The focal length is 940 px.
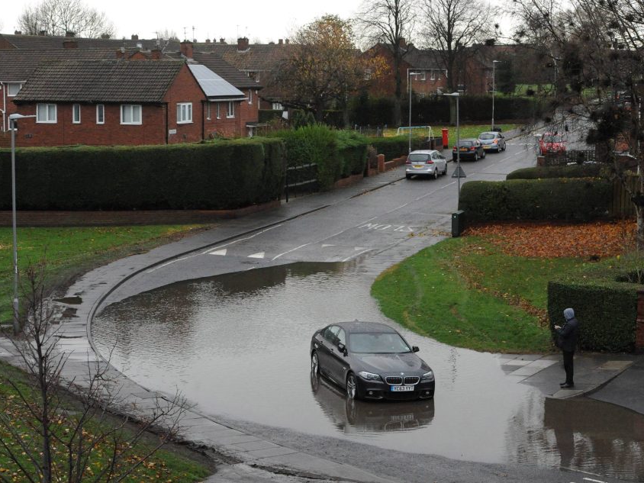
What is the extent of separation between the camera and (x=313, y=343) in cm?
2078

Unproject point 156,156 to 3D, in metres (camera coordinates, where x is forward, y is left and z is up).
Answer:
(41.29, 7.30, 3.78)

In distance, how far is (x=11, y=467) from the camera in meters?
13.2

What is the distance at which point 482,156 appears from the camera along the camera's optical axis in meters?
64.3

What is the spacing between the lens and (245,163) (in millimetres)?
41692

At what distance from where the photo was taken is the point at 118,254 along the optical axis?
34.2m

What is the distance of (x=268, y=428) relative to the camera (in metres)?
17.0

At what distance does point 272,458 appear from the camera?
49.9 feet

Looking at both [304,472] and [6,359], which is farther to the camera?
[6,359]

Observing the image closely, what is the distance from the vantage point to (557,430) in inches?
663

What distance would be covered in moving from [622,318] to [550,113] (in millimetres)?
10476

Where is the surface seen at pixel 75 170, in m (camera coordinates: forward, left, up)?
(41.32, 10.92, 3.14)

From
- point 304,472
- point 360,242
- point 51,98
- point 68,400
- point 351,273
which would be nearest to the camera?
point 304,472

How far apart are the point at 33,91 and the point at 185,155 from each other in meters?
18.6

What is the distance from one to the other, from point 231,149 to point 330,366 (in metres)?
23.1

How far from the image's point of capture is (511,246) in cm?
3409

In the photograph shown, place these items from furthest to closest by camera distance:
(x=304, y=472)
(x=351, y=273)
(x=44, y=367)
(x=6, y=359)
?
(x=351, y=273)
(x=6, y=359)
(x=304, y=472)
(x=44, y=367)

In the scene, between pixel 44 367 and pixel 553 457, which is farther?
pixel 553 457

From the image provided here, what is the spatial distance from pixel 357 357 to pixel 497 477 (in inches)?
198

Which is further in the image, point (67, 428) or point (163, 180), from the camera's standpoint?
point (163, 180)

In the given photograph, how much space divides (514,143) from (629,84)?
45.4 metres

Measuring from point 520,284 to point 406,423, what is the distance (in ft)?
39.6

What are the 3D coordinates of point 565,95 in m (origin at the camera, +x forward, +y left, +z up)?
(29.89, -7.75, 4.65)
